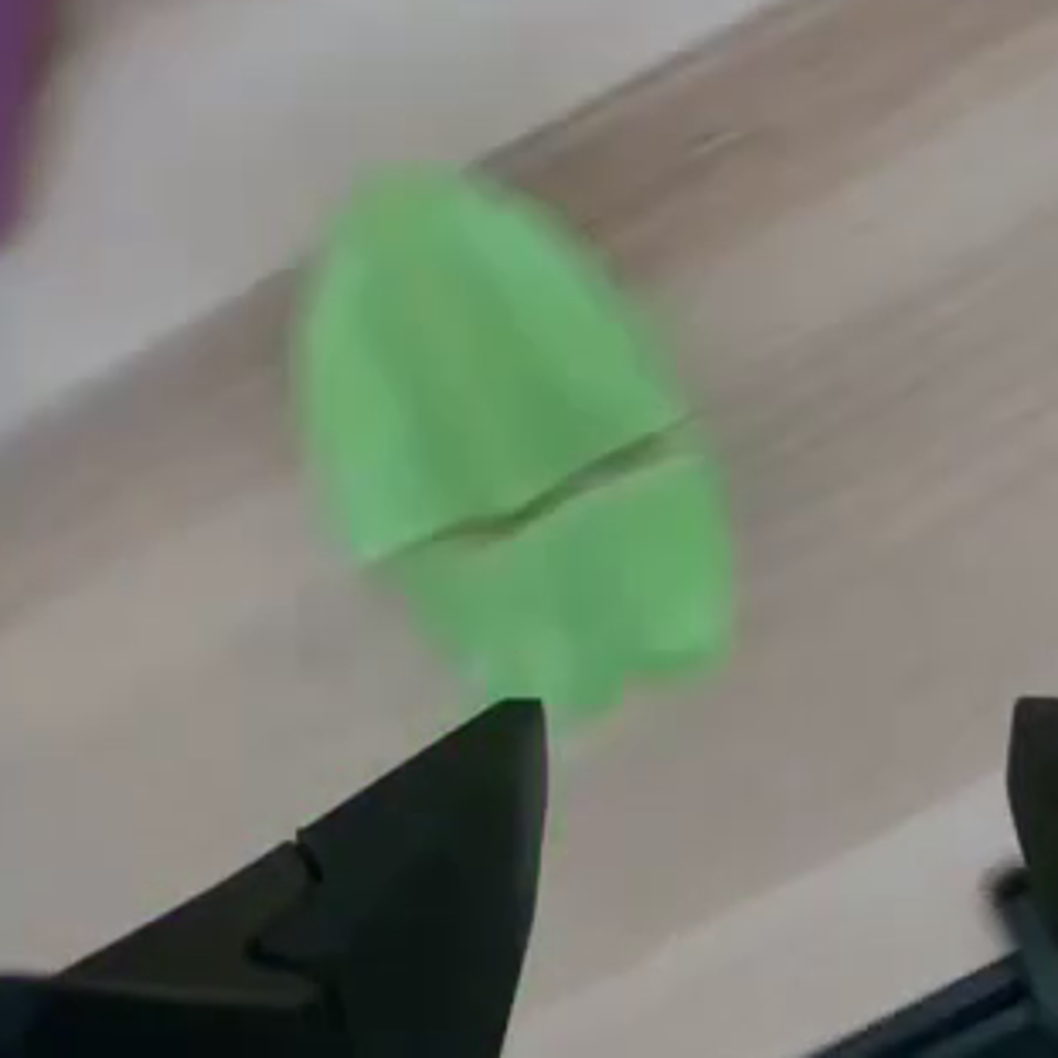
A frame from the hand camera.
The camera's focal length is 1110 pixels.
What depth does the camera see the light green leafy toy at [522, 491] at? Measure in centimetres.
13.5 cm.
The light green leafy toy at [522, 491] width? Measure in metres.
Somewhere near 0.045 m.
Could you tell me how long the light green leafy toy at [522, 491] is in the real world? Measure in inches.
Maybe 2.8 in.
